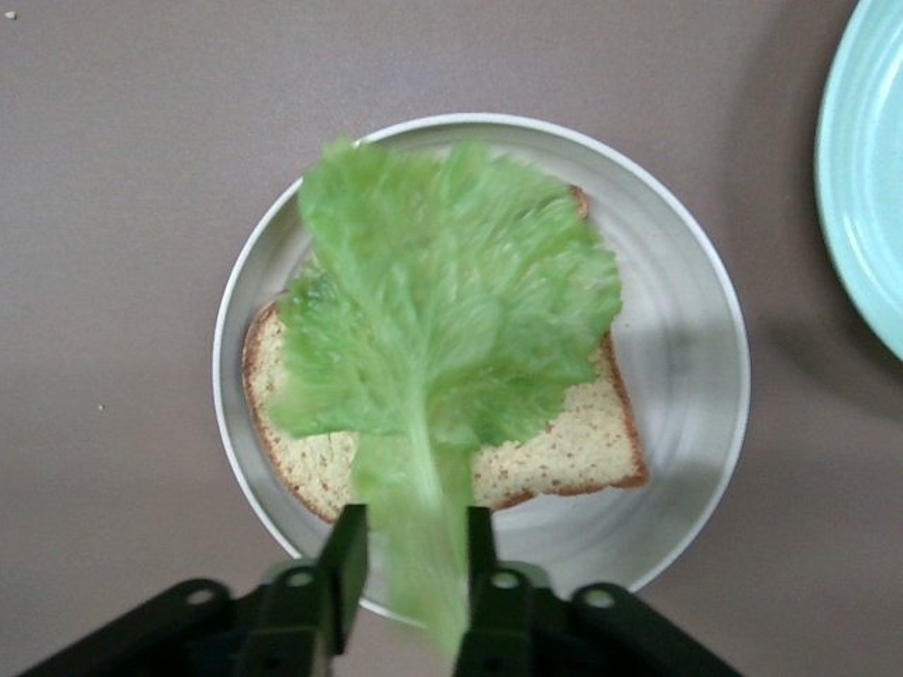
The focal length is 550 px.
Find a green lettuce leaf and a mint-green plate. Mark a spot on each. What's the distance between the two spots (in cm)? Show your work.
Green lettuce leaf: pixel (439, 325), depth ≈ 17.9 cm
Mint-green plate: pixel (868, 185), depth ≈ 18.8 cm
Offset in the image plane ≈ 15.7 cm
Depth offset = 18.8 - 17.9 = 0.9 cm
Total distance = sqrt(offset in the image plane^2 + depth offset^2) = sqrt(15.7^2 + 0.9^2) = 15.7 cm
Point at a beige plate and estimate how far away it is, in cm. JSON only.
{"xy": [677, 367], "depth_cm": 21.0}
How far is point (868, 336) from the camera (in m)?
0.21
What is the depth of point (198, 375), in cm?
24.0
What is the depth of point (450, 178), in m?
0.18
